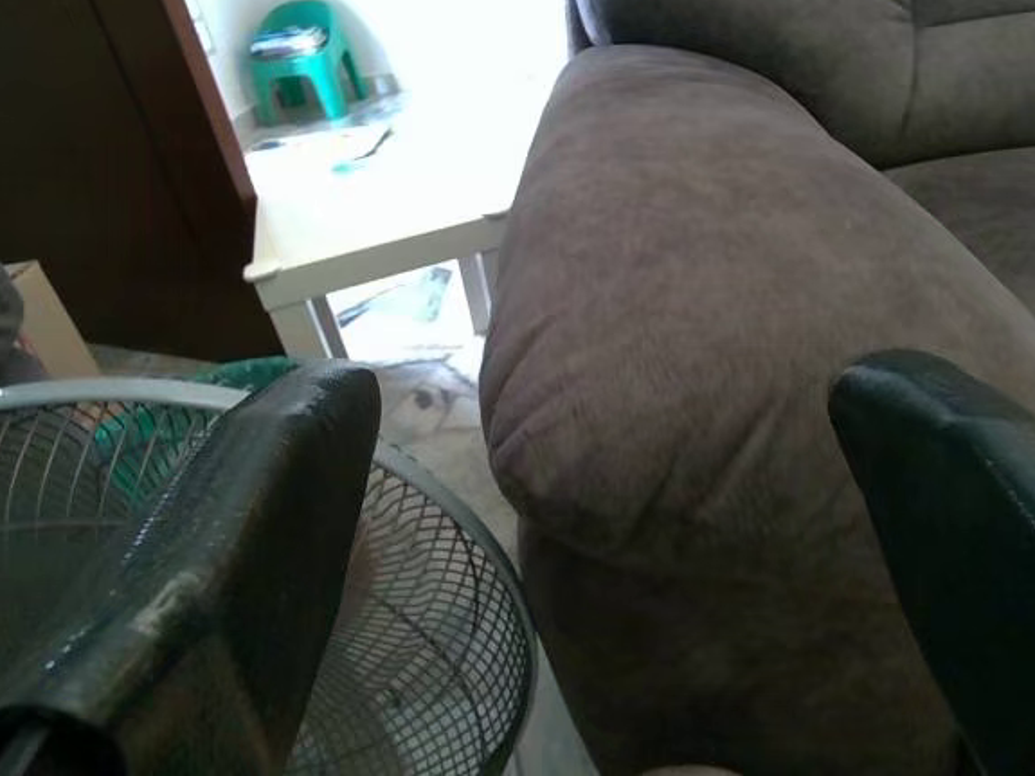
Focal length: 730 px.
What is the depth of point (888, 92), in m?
0.691
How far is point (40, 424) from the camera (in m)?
0.279
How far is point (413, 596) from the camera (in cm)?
36.3
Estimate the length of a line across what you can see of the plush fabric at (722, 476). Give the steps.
Physical span ≈ 32.9 cm
Endpoints: (574, 710), (903, 194)
Span in the image = √((903 - 574)² + (710 - 194)²) = 612 px
